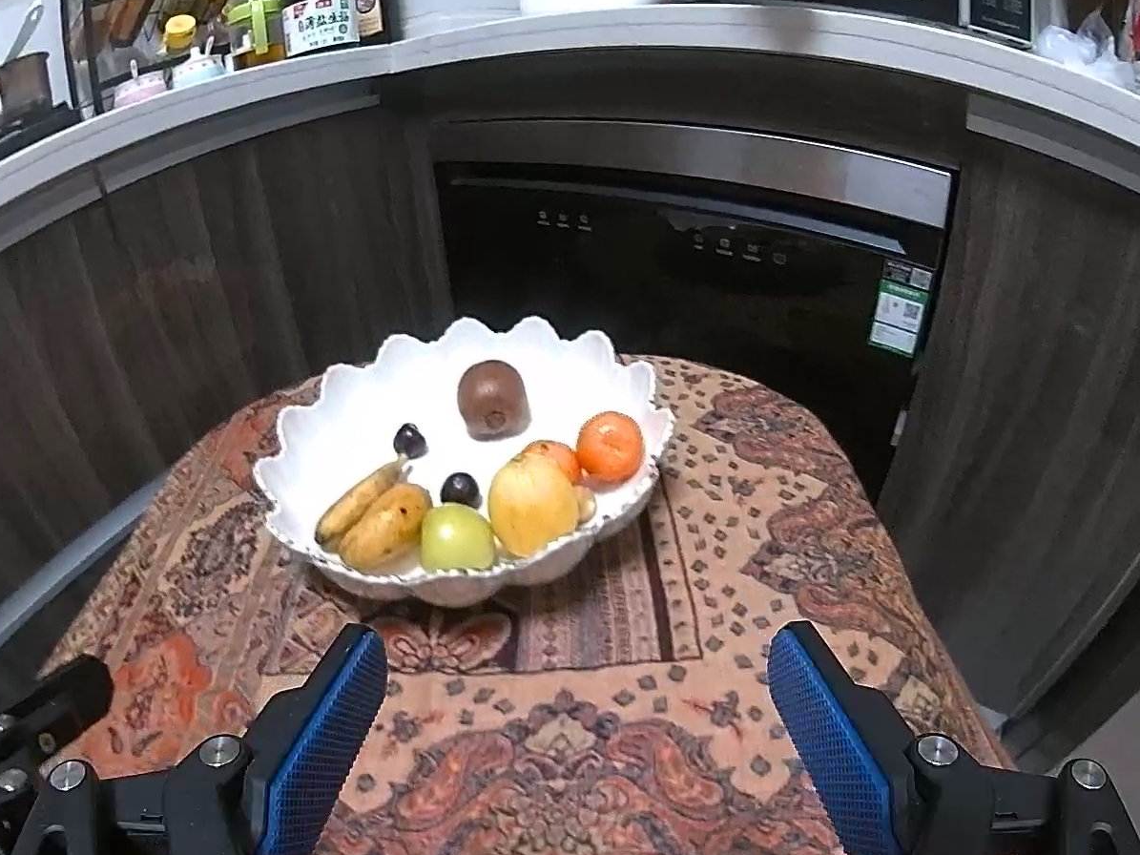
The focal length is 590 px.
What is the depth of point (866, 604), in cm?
32.4
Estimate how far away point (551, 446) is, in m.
0.40
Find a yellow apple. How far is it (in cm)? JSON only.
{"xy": [532, 505], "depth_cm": 33.3}
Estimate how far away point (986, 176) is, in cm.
34.0
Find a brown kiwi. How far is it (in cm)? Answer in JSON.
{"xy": [490, 400], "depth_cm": 44.4}
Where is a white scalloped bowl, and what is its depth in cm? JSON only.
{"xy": [339, 424], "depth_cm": 44.1}
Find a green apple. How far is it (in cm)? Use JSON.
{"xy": [456, 538], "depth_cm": 33.4}
